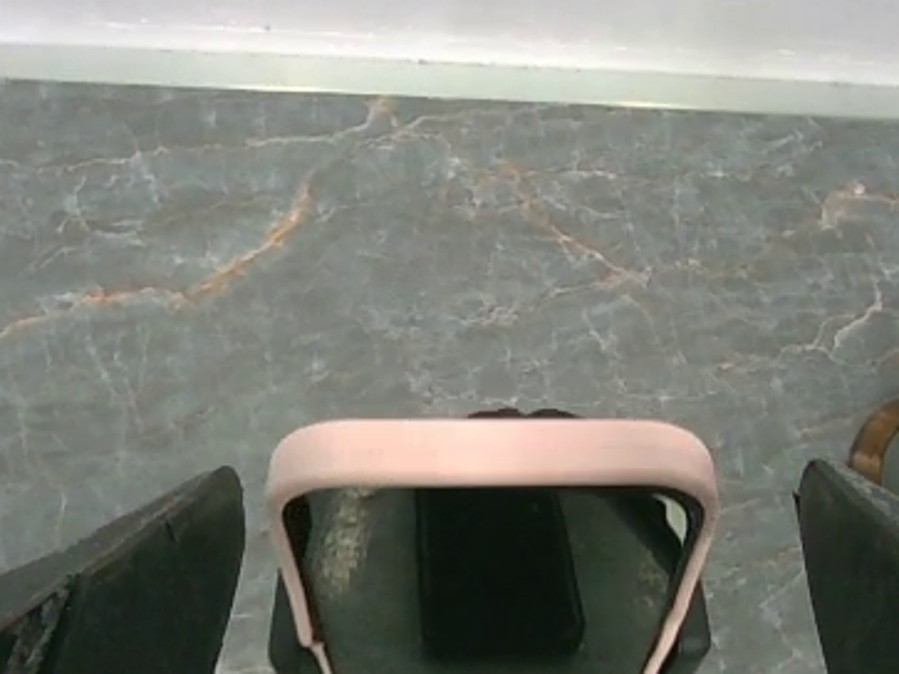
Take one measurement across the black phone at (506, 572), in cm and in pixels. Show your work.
Actual span ≈ 2.8 cm
Endpoints: (420, 576), (574, 570)
Span in the image = √((574 − 420)² + (576 − 570)²) = 154 px
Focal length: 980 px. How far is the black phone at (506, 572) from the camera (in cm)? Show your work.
Distance from the camera = focal length × actual span / span in the image = 980 × 2.8 / 154 = 17.8 cm
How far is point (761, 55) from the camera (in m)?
0.510
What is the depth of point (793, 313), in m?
0.463
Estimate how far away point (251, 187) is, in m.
0.459
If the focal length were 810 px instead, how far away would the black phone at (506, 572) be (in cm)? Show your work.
Distance from the camera = focal length × actual span / span in the image = 810 × 2.8 / 154 = 14.7 cm
